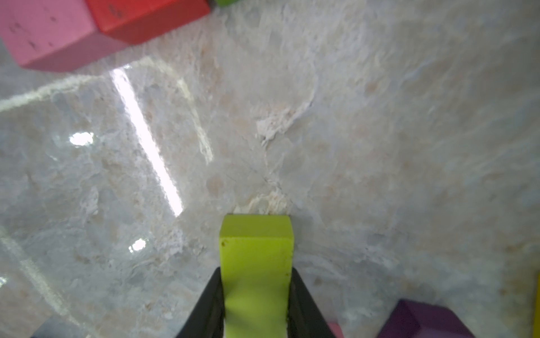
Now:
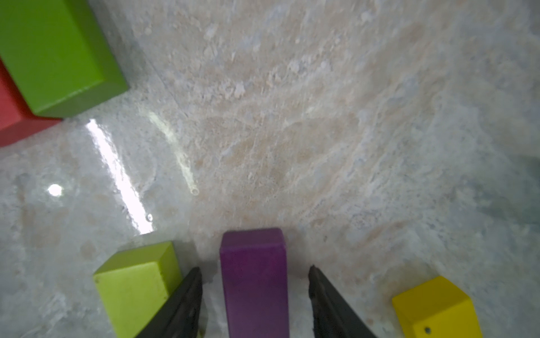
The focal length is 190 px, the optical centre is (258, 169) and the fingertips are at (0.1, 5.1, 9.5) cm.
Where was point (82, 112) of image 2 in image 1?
[236, 2]
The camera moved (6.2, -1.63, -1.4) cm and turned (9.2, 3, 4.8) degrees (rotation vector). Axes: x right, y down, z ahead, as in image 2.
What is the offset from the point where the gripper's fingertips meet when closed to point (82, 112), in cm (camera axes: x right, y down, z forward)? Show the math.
Same point in image 1: (236, 2)
Lens distortion: small
Without the rotation = (236, 2) rotated by (-9.2, -3, -4.8) degrees = (218, 51)
Disparity in x = 218 - 82 = 136 px
Pixels from centre = 218 - 258 = -40 px
Depth = (focal length · move right - pixels from centre · move ahead) / disparity = (190 · 6.2 - (-40) · (-1.4)) / 136 = (1178 - 56) / 136 = 1122 / 136 = 8.2 cm
Right of the camera ≈ -7.6 cm
Down from the camera ≈ -2.3 cm
From the fingertips = (right, down, depth) - fingertips = (-7.6, -2.3, 8.2) - (0.1, 5.1, 9.5) = (-7.7, -7.4, -1.3) cm
Would closing now pinch that exact spot? no
